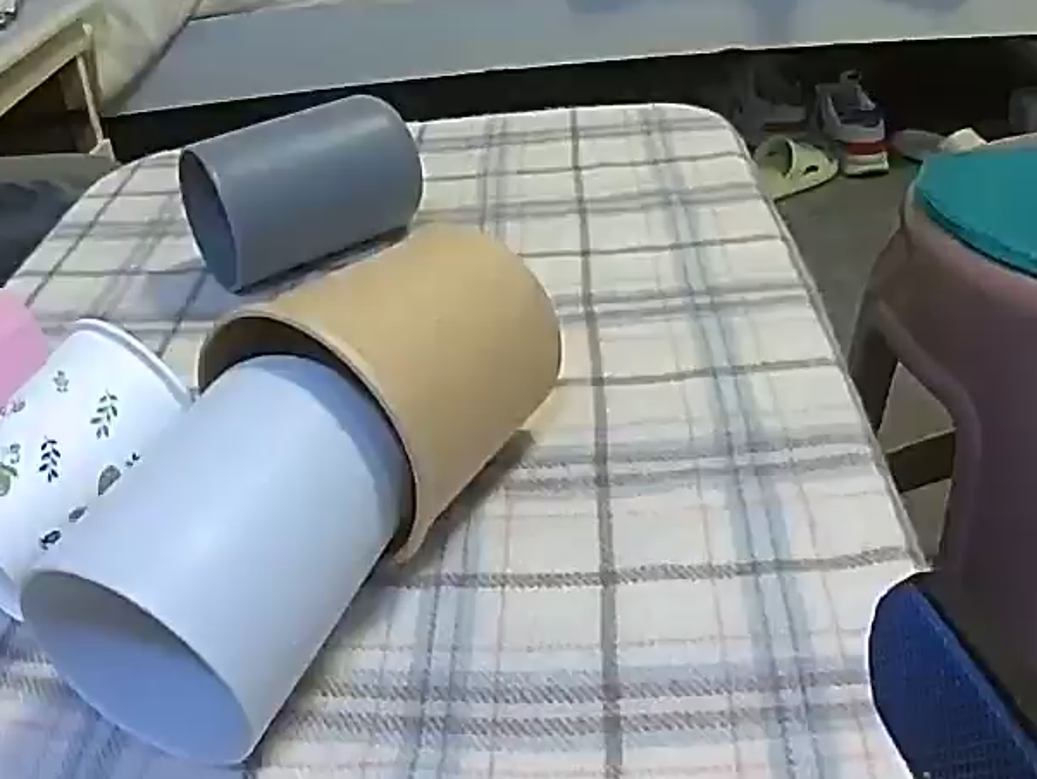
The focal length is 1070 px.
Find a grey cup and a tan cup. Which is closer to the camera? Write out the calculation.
Grey cup: at (302, 192), depth ≈ 47.6 cm
Tan cup: at (436, 355), depth ≈ 30.0 cm
Compare the depths: 30.0 < 47.6
Closer to the camera: tan cup
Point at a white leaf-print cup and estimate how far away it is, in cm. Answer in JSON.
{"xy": [57, 459], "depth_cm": 29.7}
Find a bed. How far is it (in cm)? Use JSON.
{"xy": [378, 47], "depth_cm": 153.9}
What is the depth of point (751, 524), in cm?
30.8
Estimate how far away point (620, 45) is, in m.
1.51
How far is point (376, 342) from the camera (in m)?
0.29
